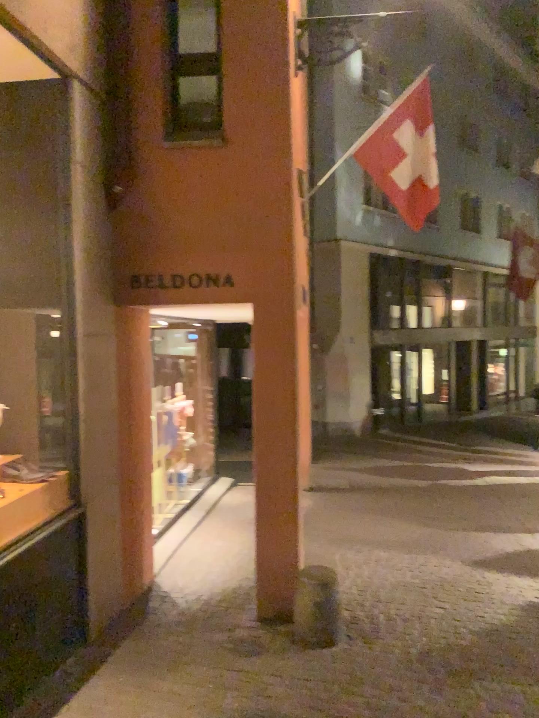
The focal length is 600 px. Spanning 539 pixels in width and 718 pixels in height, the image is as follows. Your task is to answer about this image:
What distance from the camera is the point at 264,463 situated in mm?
4148

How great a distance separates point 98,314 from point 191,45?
199 centimetres

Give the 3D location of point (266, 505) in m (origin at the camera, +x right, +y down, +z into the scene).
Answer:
(-0.01, 1.05, 4.11)

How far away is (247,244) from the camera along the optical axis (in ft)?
12.9

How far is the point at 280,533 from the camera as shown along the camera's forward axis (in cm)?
402

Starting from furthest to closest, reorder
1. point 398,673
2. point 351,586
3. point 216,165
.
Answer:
point 351,586 → point 216,165 → point 398,673

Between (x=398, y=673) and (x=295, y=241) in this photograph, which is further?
(x=295, y=241)

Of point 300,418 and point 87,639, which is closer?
point 87,639

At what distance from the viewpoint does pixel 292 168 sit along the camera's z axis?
3891 millimetres

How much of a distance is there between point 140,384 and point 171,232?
1.07 meters

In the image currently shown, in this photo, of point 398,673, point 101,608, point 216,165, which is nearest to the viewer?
point 398,673

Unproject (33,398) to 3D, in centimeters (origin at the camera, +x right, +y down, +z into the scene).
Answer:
(-140, 28, 356)

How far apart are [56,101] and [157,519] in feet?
10.6

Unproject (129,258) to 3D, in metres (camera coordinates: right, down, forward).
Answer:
(-0.93, -0.62, 4.02)

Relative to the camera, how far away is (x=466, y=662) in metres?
3.50

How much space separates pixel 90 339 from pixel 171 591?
2038mm

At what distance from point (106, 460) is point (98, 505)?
0.28 metres

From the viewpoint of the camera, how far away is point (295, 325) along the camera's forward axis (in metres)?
3.90

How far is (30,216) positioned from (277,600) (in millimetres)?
2922

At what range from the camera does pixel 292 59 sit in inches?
152

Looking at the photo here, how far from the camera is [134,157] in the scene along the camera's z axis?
3.96 metres

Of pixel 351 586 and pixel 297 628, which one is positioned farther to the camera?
pixel 351 586

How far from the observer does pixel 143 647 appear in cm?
355
